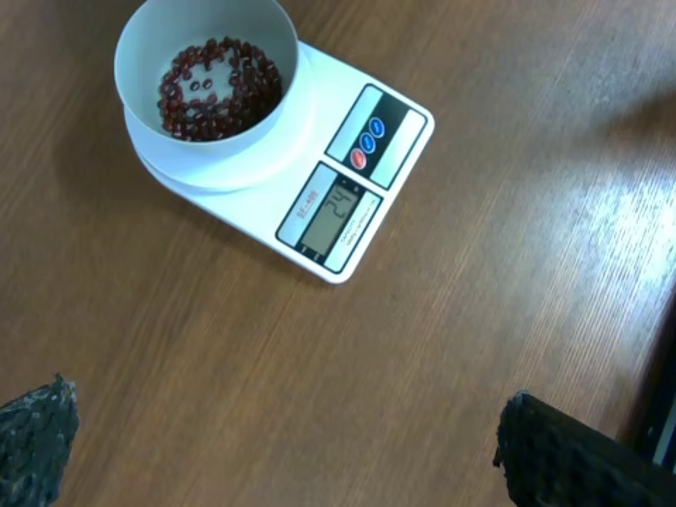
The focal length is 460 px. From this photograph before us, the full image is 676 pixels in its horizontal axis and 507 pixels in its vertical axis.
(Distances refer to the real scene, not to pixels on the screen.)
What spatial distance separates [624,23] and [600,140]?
0.356 feet

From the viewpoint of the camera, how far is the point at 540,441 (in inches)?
3.50

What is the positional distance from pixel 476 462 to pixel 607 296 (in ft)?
0.51

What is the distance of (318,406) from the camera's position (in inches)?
12.96

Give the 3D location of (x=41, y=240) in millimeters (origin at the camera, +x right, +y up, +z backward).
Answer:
(-238, 11, -345)

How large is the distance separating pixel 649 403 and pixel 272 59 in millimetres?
363

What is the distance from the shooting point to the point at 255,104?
32.5cm

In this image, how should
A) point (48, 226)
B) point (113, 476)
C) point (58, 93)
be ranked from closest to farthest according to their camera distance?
point (113, 476)
point (48, 226)
point (58, 93)

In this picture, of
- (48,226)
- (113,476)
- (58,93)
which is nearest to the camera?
(113,476)

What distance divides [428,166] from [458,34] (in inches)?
4.80

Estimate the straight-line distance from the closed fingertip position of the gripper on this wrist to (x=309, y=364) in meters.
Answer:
0.24

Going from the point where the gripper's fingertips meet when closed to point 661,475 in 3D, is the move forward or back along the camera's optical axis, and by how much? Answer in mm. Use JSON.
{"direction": "back", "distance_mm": 28}

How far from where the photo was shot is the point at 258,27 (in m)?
0.32

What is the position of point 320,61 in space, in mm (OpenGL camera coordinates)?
(-14, 150, -357)

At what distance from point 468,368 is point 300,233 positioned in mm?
156

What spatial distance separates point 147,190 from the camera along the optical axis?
0.36 m

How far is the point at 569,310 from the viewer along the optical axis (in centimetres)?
35.1

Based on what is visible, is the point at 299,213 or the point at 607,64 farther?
the point at 607,64

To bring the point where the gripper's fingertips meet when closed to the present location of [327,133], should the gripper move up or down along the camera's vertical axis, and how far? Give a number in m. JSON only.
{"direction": "up", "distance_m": 0.125}

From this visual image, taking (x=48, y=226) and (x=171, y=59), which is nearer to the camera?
(x=171, y=59)

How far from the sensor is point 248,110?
0.32 metres

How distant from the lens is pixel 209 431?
32.2 centimetres

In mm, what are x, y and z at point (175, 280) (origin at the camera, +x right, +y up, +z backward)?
(-126, -21, -342)

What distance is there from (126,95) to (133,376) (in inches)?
7.87

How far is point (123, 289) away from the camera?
34.0cm

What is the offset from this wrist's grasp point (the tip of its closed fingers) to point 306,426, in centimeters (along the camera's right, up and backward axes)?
(-1.3, -9.0, -23.1)
